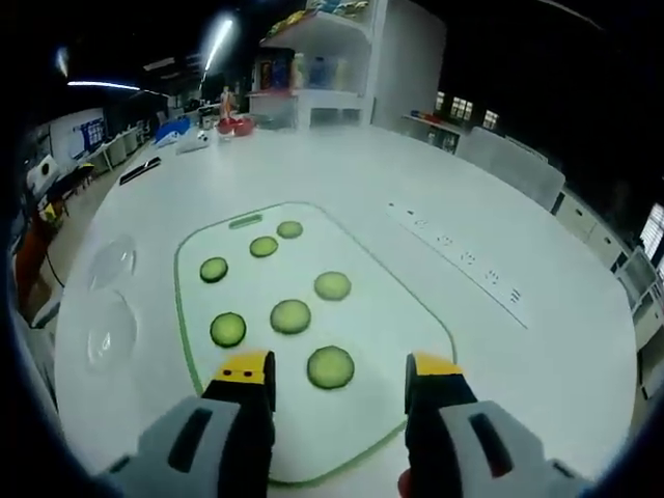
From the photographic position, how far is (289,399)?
0.387 feet

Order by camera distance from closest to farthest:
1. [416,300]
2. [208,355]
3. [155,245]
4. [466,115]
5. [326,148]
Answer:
[208,355]
[416,300]
[155,245]
[326,148]
[466,115]

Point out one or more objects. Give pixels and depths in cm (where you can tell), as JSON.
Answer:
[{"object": "clear petri dish", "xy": [110, 330]}, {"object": "cucumber slice", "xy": [331, 366], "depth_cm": 13.7}, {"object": "green-edged cutting board", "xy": [311, 436], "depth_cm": 10.0}]

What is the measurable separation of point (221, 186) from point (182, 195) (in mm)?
82

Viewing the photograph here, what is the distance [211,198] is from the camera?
307mm

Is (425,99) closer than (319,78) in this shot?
No

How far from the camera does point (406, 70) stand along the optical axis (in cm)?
198.0

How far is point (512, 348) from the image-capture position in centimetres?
15.6

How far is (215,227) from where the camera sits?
246mm

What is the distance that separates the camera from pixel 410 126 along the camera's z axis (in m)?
2.531

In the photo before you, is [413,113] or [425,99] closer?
[413,113]

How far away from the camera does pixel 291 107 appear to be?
0.715m

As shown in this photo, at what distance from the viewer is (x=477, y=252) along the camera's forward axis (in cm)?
26.5

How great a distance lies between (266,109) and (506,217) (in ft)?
3.652

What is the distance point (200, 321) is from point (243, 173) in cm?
32.7

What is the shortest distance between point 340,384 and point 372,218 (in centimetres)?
22.1

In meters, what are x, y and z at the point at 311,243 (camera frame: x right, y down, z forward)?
(-0.035, -0.007, 0.239)

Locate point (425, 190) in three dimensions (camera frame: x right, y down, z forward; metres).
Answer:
(0.161, -0.117, 0.397)
